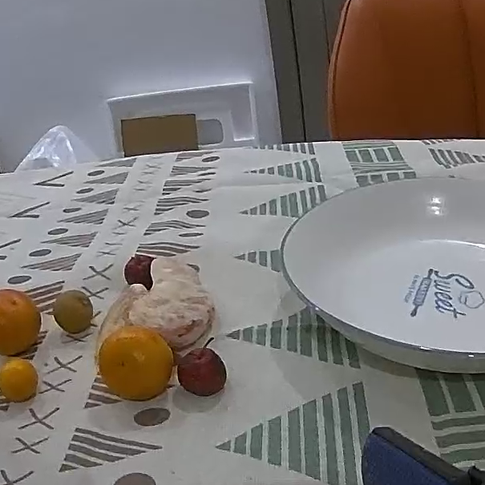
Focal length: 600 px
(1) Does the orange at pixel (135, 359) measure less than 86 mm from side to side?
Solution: Yes.
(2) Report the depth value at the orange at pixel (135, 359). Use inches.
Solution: Around 12.2 in.
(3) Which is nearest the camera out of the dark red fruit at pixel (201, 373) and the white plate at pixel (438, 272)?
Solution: The dark red fruit.
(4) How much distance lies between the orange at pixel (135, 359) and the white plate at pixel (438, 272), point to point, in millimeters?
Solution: Around 206 mm.
